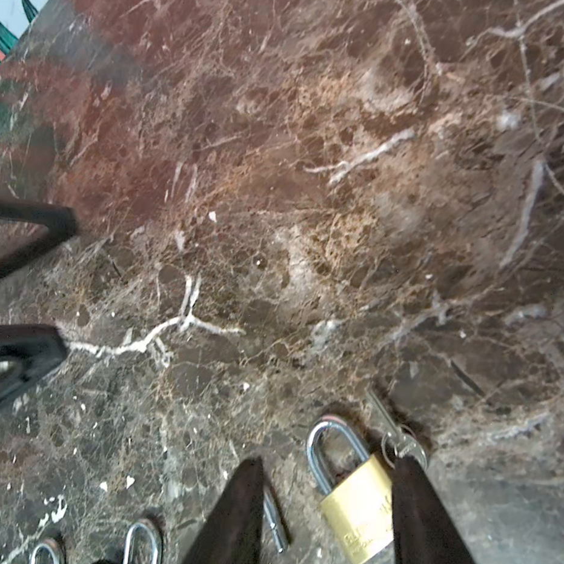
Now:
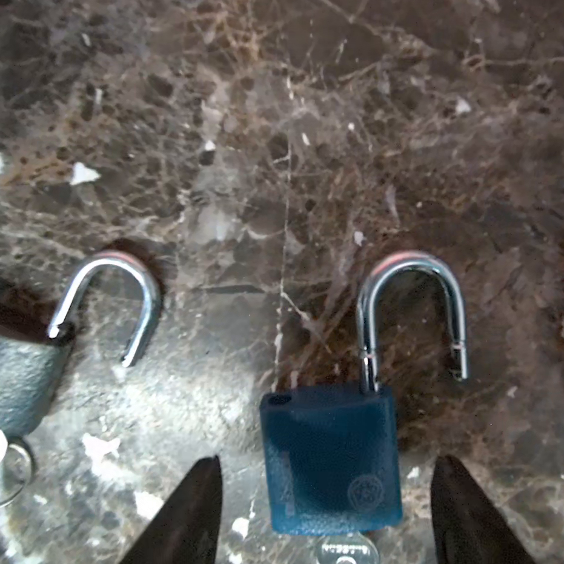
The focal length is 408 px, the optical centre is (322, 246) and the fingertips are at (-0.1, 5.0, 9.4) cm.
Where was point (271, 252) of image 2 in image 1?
[195, 496]
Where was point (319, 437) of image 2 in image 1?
out of view
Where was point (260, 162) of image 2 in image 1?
[182, 449]
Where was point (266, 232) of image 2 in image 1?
[191, 486]
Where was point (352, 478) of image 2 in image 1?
out of view
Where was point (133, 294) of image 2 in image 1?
[152, 539]
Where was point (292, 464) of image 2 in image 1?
out of view
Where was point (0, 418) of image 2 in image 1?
out of view
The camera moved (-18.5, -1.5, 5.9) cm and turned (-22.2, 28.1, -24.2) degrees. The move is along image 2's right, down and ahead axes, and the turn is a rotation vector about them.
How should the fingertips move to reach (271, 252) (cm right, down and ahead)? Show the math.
In image 1: (195, 496)
Lens distortion: small
Without the rotation = (195, 496) rotated by (22.2, -28.1, 24.2) degrees = (-137, 233)
Disparity in x = -137 - 271 = -408 px
Pixels from centre = -137 - 322 = -459 px
Depth = (focal length * move right - pixels from centre * move ahead) / disparity = (408 * (-18.5) - (-459) * 5.9) / (-408) = (-7548 - (-2708.1)) / (-408) = -4839.9 / (-408) = 11.9 cm
Right of the camera = (x - centre x) * depth / focal length = (271 - 322) * 11.9 / 408 = -1.5 cm
Down from the camera = (y - centre y) * depth / focal length = (252 - 246) * 11.9 / 408 = 0.2 cm
From the fingertips = (right, down, depth) - fingertips = (-1.5, 0.2, 11.9) - (-0.1, 5.0, 9.4) = (-1.4, -4.8, 2.5) cm
Between the fingers? no
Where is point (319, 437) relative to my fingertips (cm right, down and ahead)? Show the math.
In image 1: out of view, so can't triangulate
Estimated depth: about 10.9 cm
Right of the camera: about -0.1 cm
Down from the camera: about 4.8 cm
From the fingertips = (right, down, depth) - fingertips = (-0.1, 4.8, 10.9) - (-0.1, 5.0, 9.4) = (0.0, -0.2, 1.5) cm
Between the fingers? maybe
